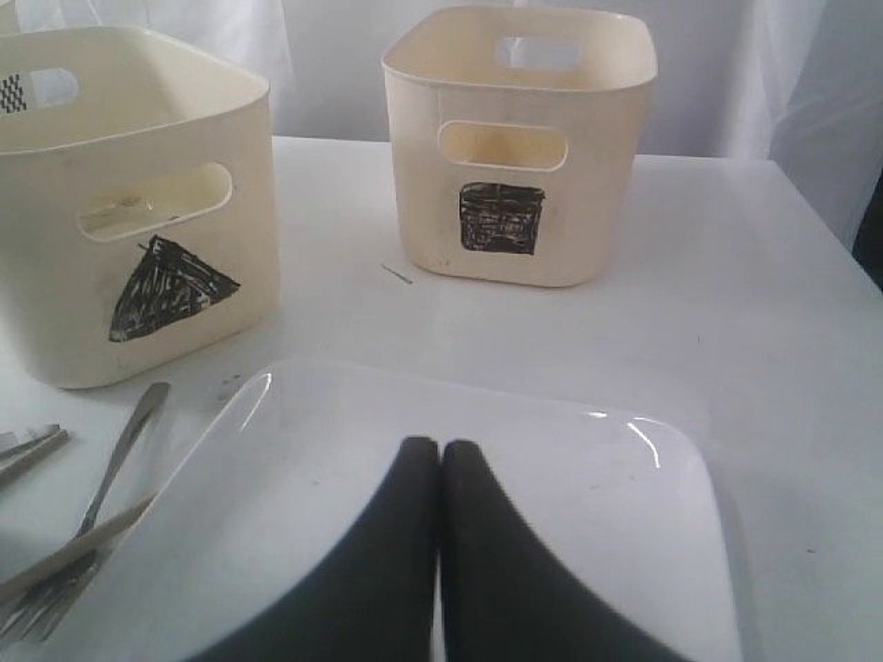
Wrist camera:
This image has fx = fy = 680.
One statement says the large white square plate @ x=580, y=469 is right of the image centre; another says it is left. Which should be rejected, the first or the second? the second
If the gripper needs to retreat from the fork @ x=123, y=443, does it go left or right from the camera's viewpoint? right
